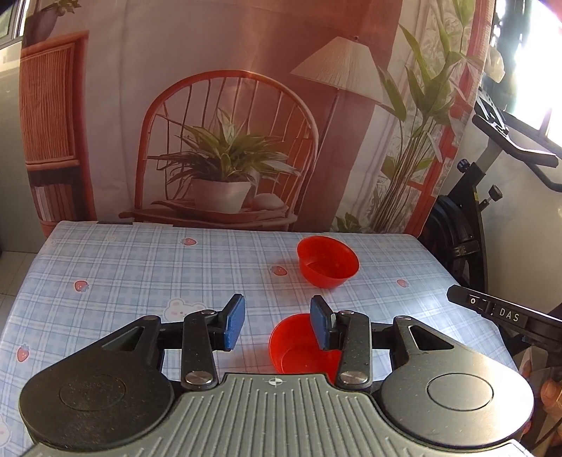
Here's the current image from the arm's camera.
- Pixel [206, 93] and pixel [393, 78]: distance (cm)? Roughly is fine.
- About 43 centimetres
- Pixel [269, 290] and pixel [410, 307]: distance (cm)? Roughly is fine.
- About 28 centimetres
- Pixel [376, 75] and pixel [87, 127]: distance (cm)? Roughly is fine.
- About 64 centimetres
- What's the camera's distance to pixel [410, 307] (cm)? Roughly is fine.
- About 45 centimetres
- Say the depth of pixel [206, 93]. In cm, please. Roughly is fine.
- About 45 centimetres
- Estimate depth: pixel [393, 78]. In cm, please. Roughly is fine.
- About 50 centimetres
